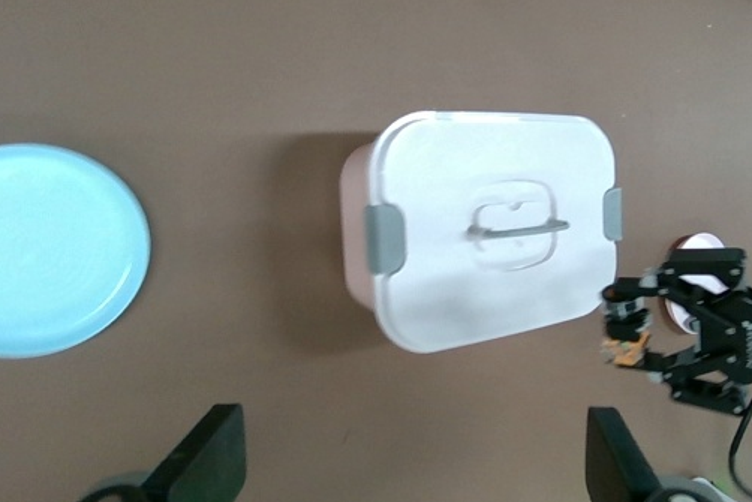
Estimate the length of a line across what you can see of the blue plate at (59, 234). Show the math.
Real size: about 18.3 cm
Opposite edges: (58, 149), (58, 351)
Size in pixels = 351 - 149 = 202 px
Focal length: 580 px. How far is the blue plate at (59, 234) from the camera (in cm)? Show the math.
Depth = focal length * real size / size in pixels = 580 * 18.3 / 202 = 52.5 cm
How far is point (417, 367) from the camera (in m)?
0.748
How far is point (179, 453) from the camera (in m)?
0.123
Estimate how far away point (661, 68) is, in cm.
99.1
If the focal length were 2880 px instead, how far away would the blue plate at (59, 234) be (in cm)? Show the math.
Depth = focal length * real size / size in pixels = 2880 * 18.3 / 202 = 260.9 cm
